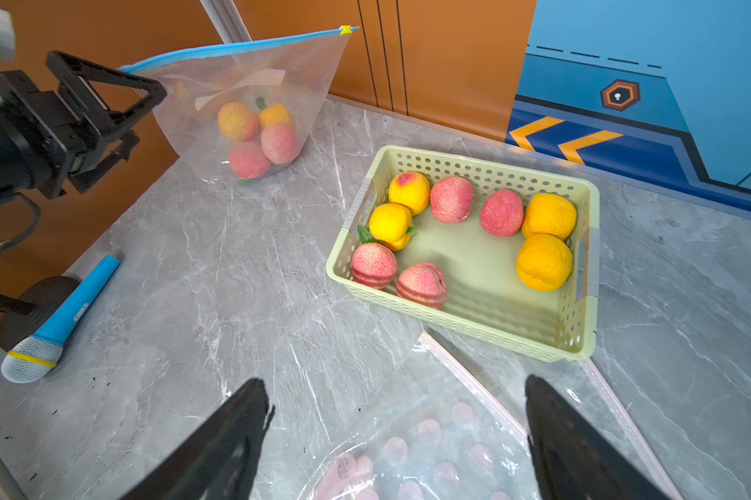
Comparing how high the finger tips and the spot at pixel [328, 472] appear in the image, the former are higher.
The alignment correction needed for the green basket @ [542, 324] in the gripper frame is 183 mm to the right and 192 mm down.
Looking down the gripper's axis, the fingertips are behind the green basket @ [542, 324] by 229 mm.
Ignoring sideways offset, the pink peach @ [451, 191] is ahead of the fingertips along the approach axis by 333 mm.
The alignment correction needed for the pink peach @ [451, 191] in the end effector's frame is 75 mm to the right and 67 mm down.
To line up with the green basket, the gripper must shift right.
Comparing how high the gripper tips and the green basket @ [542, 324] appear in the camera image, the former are lower.
